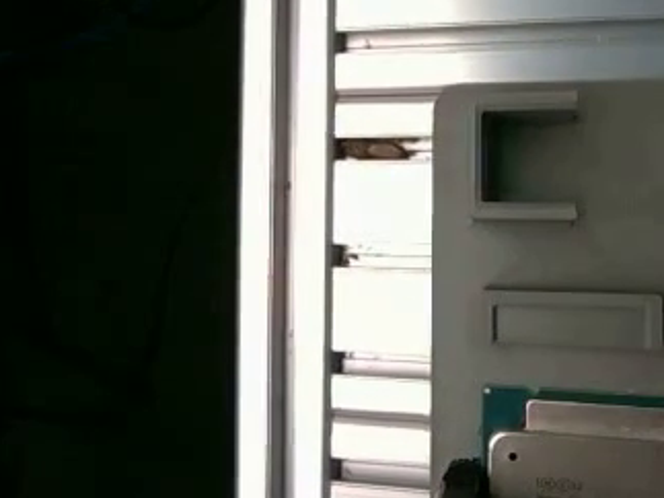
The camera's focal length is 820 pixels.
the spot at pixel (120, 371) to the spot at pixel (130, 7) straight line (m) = 0.5
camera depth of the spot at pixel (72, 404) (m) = 1.2
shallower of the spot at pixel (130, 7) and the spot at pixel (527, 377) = spot at pixel (527, 377)
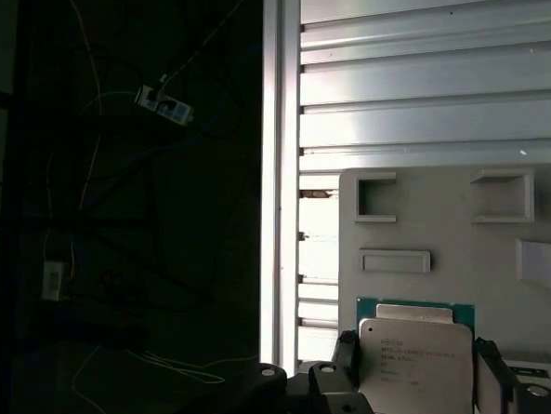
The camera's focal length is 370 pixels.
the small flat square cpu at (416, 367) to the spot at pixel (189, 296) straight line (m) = 1.2
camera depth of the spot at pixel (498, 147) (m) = 0.3
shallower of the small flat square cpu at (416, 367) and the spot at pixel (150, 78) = small flat square cpu at (416, 367)
